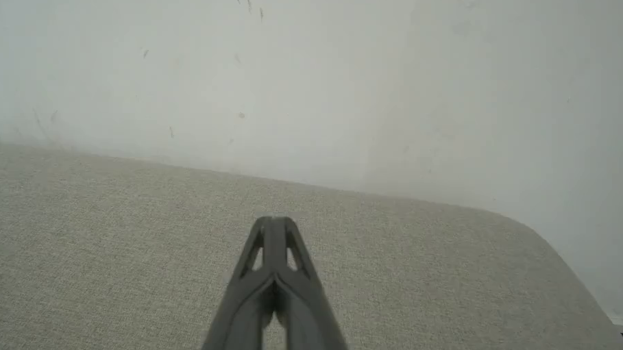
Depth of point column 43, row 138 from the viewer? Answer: 0.588 m
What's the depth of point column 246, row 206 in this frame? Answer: 0.390 m
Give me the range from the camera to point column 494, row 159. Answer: 0.545 m
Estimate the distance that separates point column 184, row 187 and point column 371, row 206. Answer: 0.235 m
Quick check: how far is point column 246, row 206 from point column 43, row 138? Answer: 0.488 m
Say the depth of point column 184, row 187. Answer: 0.403 m
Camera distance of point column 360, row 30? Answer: 0.457 m
